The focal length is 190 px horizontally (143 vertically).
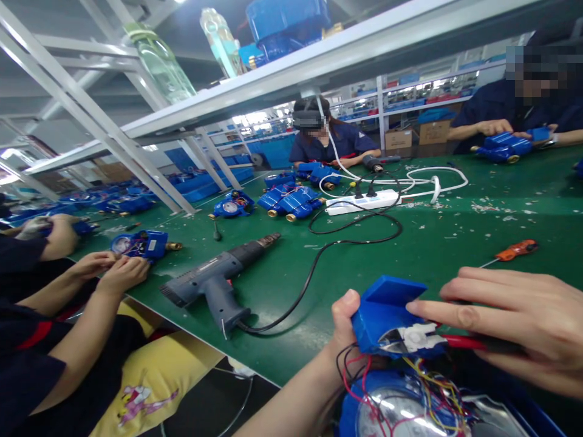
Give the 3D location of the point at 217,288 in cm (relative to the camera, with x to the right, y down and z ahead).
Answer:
(-14.2, 18.2, 39.8)

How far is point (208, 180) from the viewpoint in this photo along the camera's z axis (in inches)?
59.26

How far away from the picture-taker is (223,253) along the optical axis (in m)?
0.463

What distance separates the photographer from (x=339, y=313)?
0.160 m

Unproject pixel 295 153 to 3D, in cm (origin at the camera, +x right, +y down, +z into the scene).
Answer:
(3.3, -58.3, 132.4)

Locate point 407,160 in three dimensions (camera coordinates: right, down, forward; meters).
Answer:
(0.601, -0.399, 0.936)

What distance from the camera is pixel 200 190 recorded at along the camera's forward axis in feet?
4.255

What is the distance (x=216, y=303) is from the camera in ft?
1.192

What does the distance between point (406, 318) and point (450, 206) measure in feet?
1.667

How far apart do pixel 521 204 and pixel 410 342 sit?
59.6cm

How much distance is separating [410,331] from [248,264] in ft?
1.317

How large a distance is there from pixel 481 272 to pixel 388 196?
50.3 cm

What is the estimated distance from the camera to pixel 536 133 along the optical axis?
23.34 inches

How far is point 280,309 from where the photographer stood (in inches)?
13.59

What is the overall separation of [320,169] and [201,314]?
78.0cm

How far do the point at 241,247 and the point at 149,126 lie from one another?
24.64 inches

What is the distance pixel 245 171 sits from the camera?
1474 millimetres

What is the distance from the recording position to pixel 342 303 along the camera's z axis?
0.162 meters
